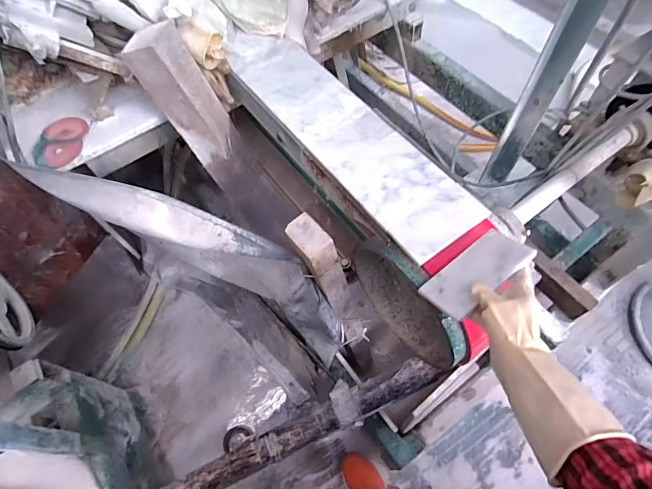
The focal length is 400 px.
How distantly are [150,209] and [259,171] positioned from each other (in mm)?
295

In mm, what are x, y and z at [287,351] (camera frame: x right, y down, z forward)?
(-120, 328, 1239)

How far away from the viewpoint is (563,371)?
1.308ft

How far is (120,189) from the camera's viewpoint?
0.810 metres

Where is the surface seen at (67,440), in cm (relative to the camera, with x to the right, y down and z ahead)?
(-49.2, 37.2, 76.5)

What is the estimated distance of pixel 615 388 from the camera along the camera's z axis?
1.283 metres

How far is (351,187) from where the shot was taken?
2.184 ft

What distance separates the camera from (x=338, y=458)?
1170 millimetres

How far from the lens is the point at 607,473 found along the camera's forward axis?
1.054ft

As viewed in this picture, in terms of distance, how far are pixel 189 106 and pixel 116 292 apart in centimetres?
96.4

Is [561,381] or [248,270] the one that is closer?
[561,381]

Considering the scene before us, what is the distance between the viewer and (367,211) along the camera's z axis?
64.0 cm

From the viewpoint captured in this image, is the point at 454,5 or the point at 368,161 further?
the point at 454,5

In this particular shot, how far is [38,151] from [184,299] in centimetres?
71.4

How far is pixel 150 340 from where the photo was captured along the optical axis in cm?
136.4

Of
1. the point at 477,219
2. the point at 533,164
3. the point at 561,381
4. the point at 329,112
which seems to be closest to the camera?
the point at 561,381

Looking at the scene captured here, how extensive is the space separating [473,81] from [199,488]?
1.283m

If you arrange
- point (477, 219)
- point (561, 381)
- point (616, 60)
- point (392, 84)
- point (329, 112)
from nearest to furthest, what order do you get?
point (561, 381) → point (477, 219) → point (329, 112) → point (616, 60) → point (392, 84)

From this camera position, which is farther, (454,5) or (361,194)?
(454,5)

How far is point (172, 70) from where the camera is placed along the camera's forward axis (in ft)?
2.360

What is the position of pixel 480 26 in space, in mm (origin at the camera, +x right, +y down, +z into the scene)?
(786, -1105, 2041)

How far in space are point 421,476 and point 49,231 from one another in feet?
4.524

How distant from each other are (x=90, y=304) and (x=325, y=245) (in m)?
1.204
